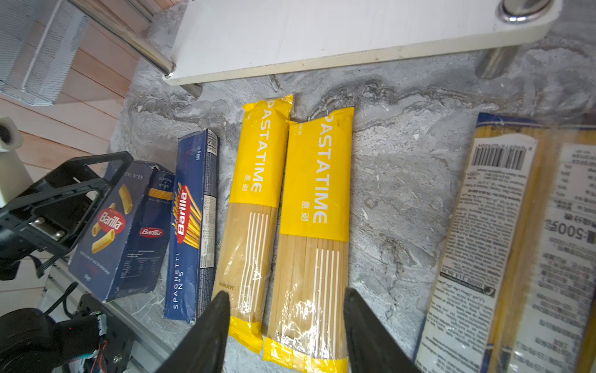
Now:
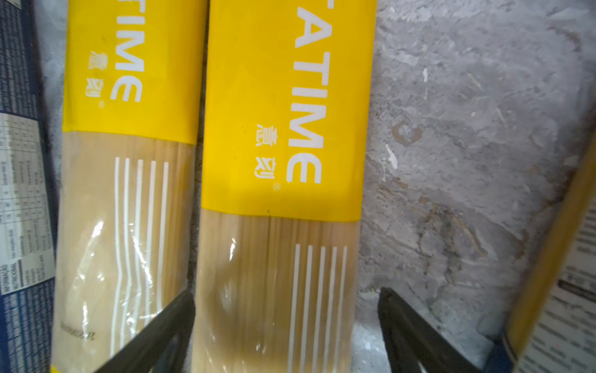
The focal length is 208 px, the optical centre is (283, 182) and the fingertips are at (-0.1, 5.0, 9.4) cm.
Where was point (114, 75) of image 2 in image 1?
[252, 183]
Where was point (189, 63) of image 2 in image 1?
[278, 176]
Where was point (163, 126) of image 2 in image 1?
[267, 201]
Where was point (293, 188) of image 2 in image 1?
[315, 225]
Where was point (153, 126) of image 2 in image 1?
[264, 201]
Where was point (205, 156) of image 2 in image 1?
[282, 212]
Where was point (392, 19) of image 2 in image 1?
[361, 155]
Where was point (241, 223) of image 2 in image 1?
[295, 239]
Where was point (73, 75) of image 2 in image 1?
[237, 182]
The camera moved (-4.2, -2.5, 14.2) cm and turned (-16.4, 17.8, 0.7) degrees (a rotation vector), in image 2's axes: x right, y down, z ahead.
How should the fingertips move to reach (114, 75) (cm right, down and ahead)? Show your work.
In image 1: (252, 183)
Lens distortion: small
Without the rotation = (252, 183) rotated by (16.4, -17.8, -0.7) degrees = (176, 119)
Parallax in x = 176 - 114 = 62 px
Pixels from centre = 176 - 283 = -107 px
Depth = (focal length * move right - pixels from centre * move ahead) / parallax = (208 * (-4.2) - (-107) * 14.2) / 62 = (-873.6 - (-1519.4)) / 62 = 645.8 / 62 = 10.4 cm
Right of the camera ≈ -8.5 cm
Down from the camera ≈ -5.0 cm
From the fingertips = (right, down, depth) - fingertips = (-8.5, -5.0, 10.4) - (-0.1, 5.0, 9.4) = (-8.4, -10.0, 1.0) cm
Between the fingers? no
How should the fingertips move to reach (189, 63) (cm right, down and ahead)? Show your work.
In image 1: (278, 176)
Lens distortion: small, but non-square pixels can throw off triangulation
Depth by eye ≈ 11.0 cm
Right of the camera ≈ -5.0 cm
Down from the camera ≈ -5.9 cm
From the fingertips = (right, down, depth) - fingertips = (-5.0, -5.9, 11.0) - (-0.1, 5.0, 9.4) = (-4.9, -10.9, 1.6) cm
Between the fingers? no
